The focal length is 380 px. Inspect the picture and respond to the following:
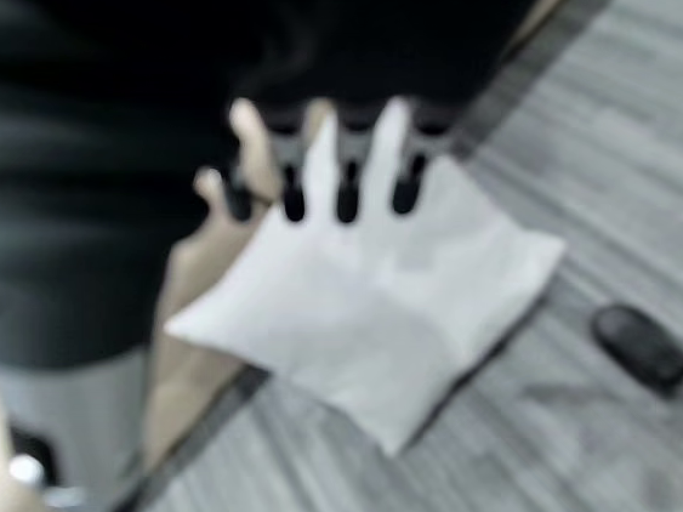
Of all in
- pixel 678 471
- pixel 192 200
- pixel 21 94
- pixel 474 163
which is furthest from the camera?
pixel 474 163

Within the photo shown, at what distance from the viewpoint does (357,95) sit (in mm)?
90

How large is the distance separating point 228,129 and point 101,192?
26mm

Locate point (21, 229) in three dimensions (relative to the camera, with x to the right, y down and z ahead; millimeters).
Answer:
(-56, -5, 65)

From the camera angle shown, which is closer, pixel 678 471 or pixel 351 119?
pixel 351 119

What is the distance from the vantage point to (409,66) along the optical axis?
0.274 ft

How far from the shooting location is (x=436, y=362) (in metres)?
0.516

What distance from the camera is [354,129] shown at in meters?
0.123

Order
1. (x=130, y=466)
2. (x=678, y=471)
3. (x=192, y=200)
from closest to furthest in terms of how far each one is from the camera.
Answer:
1. (x=192, y=200)
2. (x=130, y=466)
3. (x=678, y=471)

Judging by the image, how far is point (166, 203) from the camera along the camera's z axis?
75mm

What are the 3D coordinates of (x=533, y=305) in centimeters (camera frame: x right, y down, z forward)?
(27.5, 7.2, 55.9)

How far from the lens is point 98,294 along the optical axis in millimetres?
76

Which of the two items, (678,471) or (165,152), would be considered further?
(678,471)

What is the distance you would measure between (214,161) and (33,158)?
0.029m

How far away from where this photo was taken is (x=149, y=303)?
0.086 m

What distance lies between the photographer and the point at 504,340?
1.845ft

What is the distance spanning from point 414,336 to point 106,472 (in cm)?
43.7

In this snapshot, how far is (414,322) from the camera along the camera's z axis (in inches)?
19.65

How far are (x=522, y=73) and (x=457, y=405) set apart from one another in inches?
22.37

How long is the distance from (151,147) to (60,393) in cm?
6.0

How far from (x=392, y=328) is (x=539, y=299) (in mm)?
228

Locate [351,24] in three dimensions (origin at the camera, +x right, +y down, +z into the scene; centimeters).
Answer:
(0.2, -4.1, 7.2)

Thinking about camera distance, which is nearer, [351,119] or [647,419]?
[351,119]
